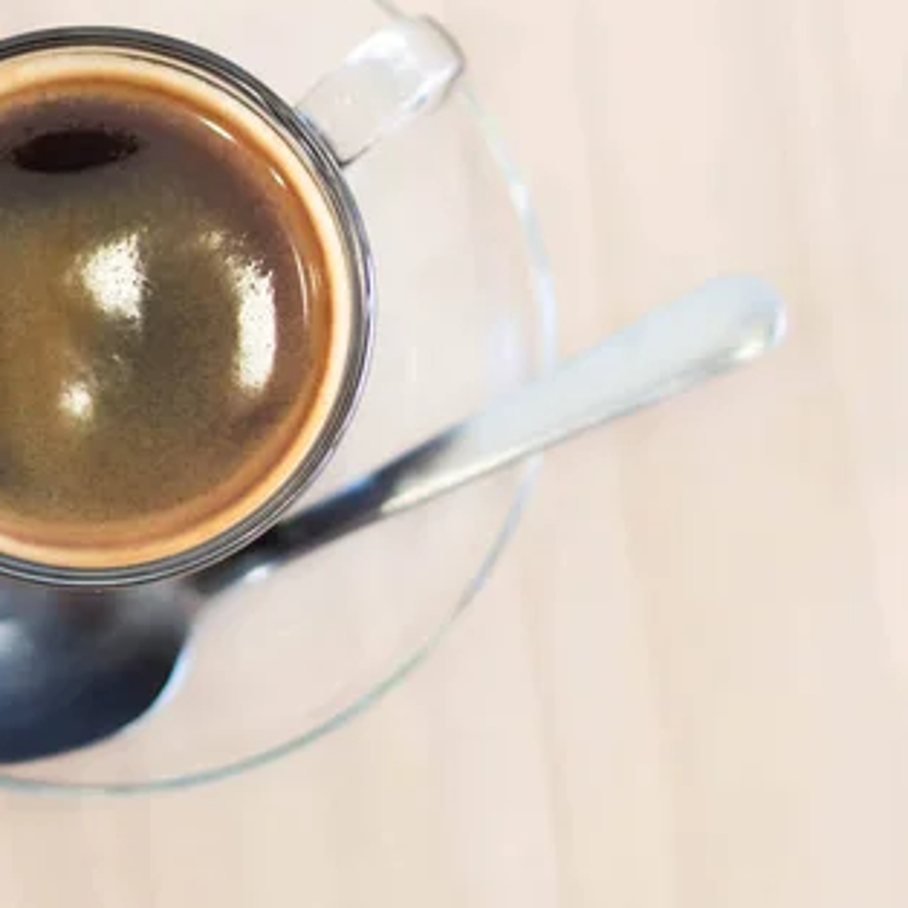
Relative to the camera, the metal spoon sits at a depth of 347 millimeters.
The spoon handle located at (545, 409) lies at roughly 346 millimeters from the camera.
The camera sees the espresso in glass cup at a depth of 356 millimeters.
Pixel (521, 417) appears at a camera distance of 347 millimeters.
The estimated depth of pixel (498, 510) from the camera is 356 millimeters.
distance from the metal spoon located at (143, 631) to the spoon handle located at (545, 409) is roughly 59 millimeters
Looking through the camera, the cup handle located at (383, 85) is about 341 millimeters away.
